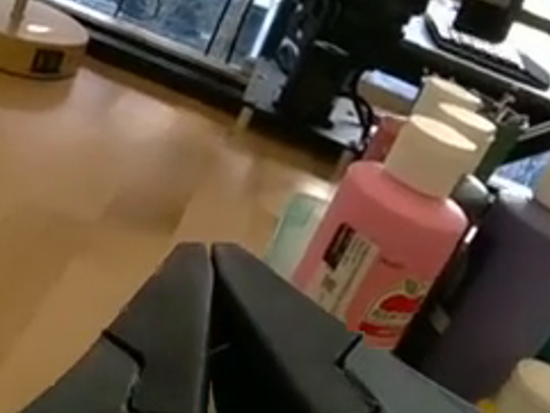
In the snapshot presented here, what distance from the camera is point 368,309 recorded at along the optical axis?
0.302 m

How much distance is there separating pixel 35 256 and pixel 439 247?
0.219 meters

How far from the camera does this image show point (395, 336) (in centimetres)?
31.4

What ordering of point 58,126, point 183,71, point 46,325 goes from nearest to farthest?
point 46,325
point 58,126
point 183,71

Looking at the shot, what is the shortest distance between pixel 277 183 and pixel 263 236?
4.15 inches

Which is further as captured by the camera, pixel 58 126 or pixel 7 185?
pixel 58 126

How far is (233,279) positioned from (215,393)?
15mm

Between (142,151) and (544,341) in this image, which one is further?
(142,151)

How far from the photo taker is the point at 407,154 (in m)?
0.290

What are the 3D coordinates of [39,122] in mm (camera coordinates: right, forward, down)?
(-181, 547, -65)

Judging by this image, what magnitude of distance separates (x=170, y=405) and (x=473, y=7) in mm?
535

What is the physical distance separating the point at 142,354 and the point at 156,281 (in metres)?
0.022

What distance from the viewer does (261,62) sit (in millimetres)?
864

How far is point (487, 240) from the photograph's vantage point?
0.350m

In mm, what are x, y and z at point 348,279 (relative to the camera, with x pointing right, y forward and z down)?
(26, 299, 28)

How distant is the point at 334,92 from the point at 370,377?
67.9cm

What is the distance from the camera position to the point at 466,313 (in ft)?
1.179

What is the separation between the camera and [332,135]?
0.745 metres

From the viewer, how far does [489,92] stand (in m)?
1.163

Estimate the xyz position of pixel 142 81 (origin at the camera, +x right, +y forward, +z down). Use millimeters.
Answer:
(-133, 725, -126)

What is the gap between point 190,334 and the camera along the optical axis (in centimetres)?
7.6

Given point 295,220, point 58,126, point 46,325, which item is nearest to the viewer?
point 46,325
